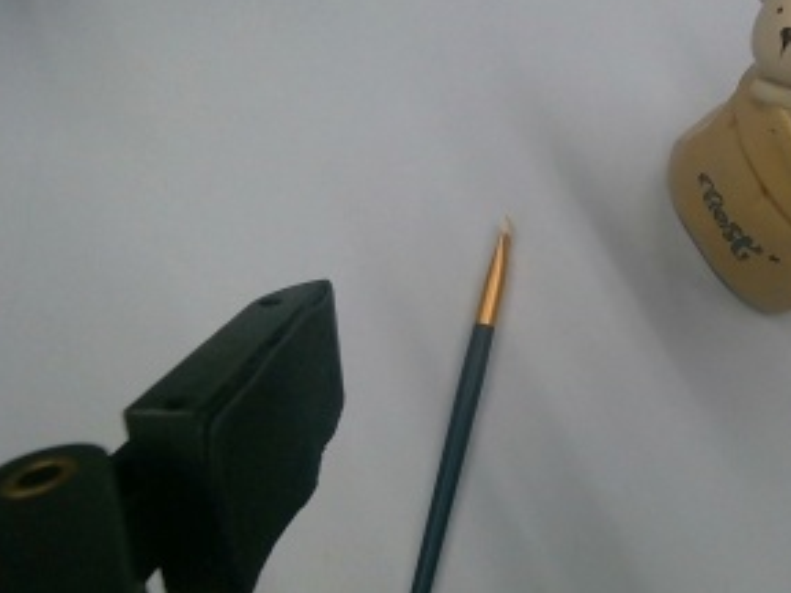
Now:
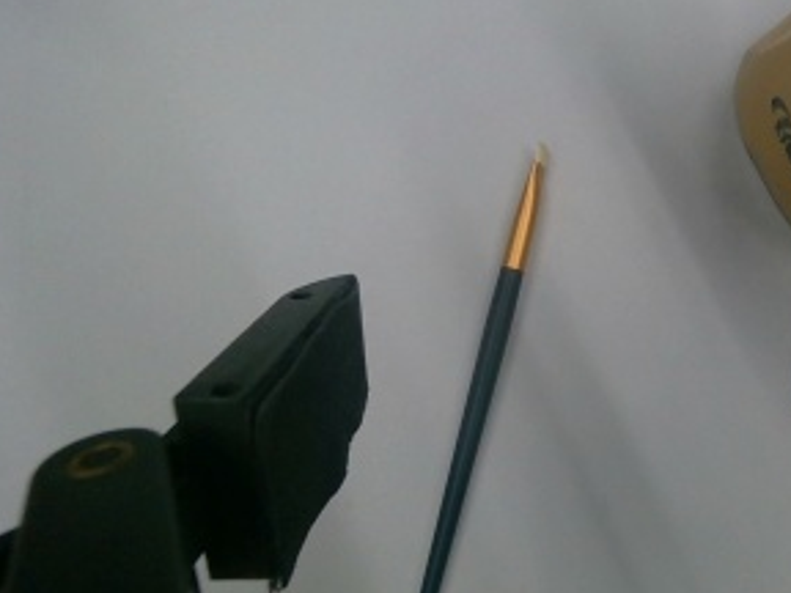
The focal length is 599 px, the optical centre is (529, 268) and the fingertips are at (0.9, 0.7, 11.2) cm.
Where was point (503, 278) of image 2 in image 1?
[477, 333]
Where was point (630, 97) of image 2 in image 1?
[581, 183]
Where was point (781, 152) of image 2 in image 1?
[710, 218]
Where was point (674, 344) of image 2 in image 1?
[632, 391]
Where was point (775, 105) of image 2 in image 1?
[702, 180]
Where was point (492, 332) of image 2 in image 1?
[468, 378]
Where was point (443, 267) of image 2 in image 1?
[420, 326]
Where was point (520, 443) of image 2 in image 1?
[494, 488]
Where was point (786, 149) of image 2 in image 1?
[714, 215]
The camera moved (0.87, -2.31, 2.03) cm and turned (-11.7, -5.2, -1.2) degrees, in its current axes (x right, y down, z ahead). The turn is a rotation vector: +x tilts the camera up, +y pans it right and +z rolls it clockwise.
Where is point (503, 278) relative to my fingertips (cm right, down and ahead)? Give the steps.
In image 1: (477, 333)
Lens distortion: small
With the camera's turn undone = (477, 333) rotated by (11.7, 5.2, 1.2) degrees = (532, 210)
Disparity in y = 210 − 278 = -68 px
Pixels from centre = 210 − 268 = -58 px
Depth = (focal length × move down − pixels from centre × move ahead) ÷ disparity = (599 × (-2.31) − (-58) × 2.03) ÷ (-68) = (-1383.69 − (-117.74)) ÷ (-68) = -1265.95 ÷ (-68) = 18.6 cm
Right of the camera = (x − centre x) × depth ÷ focal length = (503 − 529) × 18.6 ÷ 599 = -0.8 cm
Down from the camera = (y − centre y) × depth ÷ focal length = (278 − 268) × 18.6 ÷ 599 = 0.3 cm
Offset = (right, down, depth) − fingertips = (-0.8, 0.3, 18.6) − (0.9, 0.7, 11.2) = (-1.7, -0.4, 7.4) cm
Between the fingers? no
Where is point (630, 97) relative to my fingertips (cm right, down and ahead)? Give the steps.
In image 1: (581, 183)
Lens distortion: small
With the camera's turn undone = (581, 183) rotated by (11.7, 5.2, 1.2) degrees = (644, 52)
Disparity in y = 52 − 97 = -45 px
Pixels from centre = 52 − 268 = -216 px
Depth = (focal length × move down − pixels from centre × move ahead) ÷ disparity = (599 × (-2.31) − (-216) × 2.03) ÷ (-45) = (-1383.69 − (-438.48)) ÷ (-45) = -945.21 ÷ (-45) = 21.0 cm
Right of the camera = (x − centre x) × depth ÷ focal length = (630 − 529) × 21.0 ÷ 599 = 3.5 cm
Down from the camera = (y − centre y) × depth ÷ focal length = (97 − 268) × 21.0 ÷ 599 = -6.0 cm
Offset = (right, down, depth) − fingertips = (3.5, -6.0, 21.0) − (0.9, 0.7, 11.2) = (2.6, -6.7, 9.8) cm
Between the fingers? no
